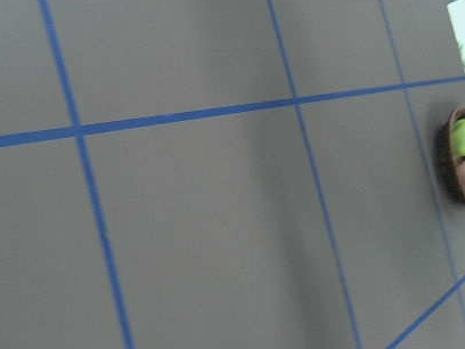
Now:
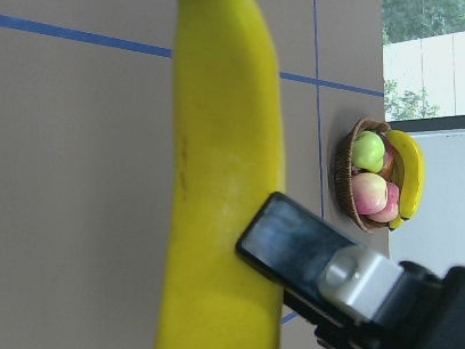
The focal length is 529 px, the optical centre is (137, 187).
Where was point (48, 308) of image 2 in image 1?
[238, 339]
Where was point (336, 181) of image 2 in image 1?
[443, 173]
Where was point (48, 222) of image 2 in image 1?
[223, 269]
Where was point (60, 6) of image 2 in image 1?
[195, 93]
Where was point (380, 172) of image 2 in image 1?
out of view
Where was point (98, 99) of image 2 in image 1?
[236, 159]
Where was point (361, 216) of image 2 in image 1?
out of view
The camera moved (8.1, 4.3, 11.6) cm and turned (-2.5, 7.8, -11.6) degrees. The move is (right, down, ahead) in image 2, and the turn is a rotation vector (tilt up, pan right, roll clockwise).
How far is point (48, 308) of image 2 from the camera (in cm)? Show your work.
Match in image 1: (238, 339)
Lens distortion: small
Corrected for the turn = (238, 339) rotated by (2.5, -7.8, 11.6) degrees = (135, 322)
Disparity in x = 135 - 48 = 87 px
Pixels from centre = 135 - 137 = -2 px
Depth = (focal length · move right - pixels from centre · move ahead) / disparity = (529 · 8.1 - (-2) · 11.6) / 87 = (4284.9 - (-23.2)) / 87 = 4308.1 / 87 = 49.5 cm
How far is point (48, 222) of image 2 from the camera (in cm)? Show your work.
Match in image 1: (223, 269)
Lens distortion: small
Corrected for the turn = (223, 269) rotated by (2.5, -7.8, 11.6) degrees = (135, 253)
Disparity in x = 135 - 48 = 87 px
Pixels from centre = 135 - 137 = -2 px
Depth = (focal length · move right - pixels from centre · move ahead) / disparity = (529 · 8.1 - (-2) · 11.6) / 87 = (4284.9 - (-23.2)) / 87 = 4308.1 / 87 = 49.5 cm
